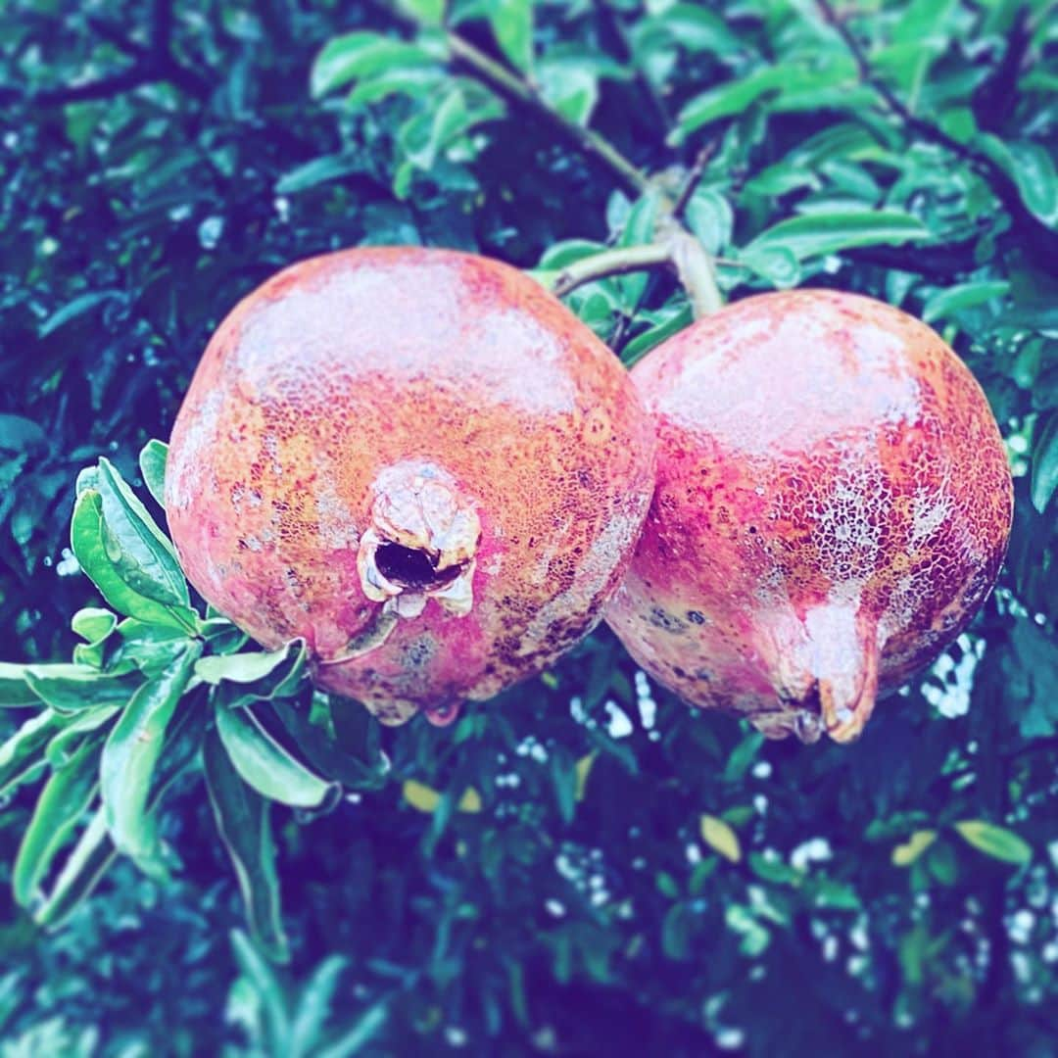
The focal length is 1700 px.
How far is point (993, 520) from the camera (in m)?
0.34
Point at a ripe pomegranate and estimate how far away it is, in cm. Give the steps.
Pixel: (410, 476)
Endpoints: (182, 408), (635, 540)
Size in pixels = sqrt((635 - 182)^2 + (540 - 408)^2) = 472 px
Physical size ≈ 8.7 cm
Distance = focal length * physical size / size in pixels = 1700 * 8.7 / 472 = 31.3 cm
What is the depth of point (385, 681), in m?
0.33
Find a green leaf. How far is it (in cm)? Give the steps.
Pixel: (142, 762)
Endpoints: (122, 850), (188, 644)
Size in pixels = sqrt((188 - 122)^2 + (850 - 644)^2) = 216 px
Physical size ≈ 4.2 cm
Distance = focal length * physical size / size in pixels = 1700 * 4.2 / 216 = 33.1 cm
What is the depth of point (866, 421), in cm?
32.3
